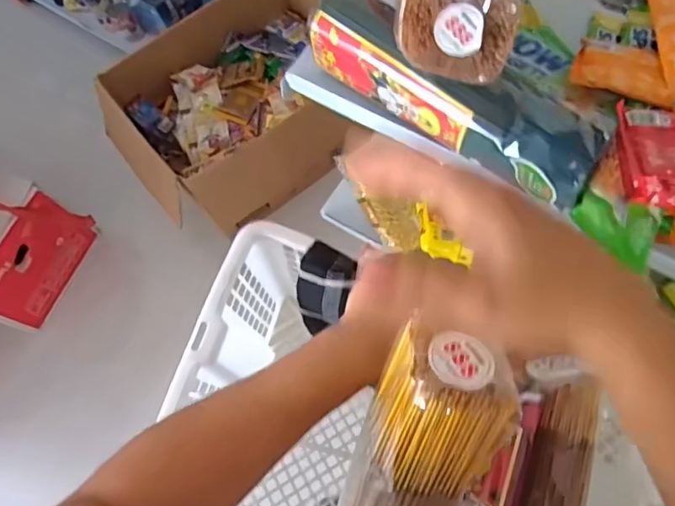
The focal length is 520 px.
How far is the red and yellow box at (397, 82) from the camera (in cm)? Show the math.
Endpoints: (309, 32), (465, 133)
Actual size ≈ 18.9 cm
Size in the image = √((465 − 309)² + (133 − 32)²) = 186 px
Depth = focal length × actual size ÷ size in the image = 520 × 18.9 ÷ 186 = 52.8 cm
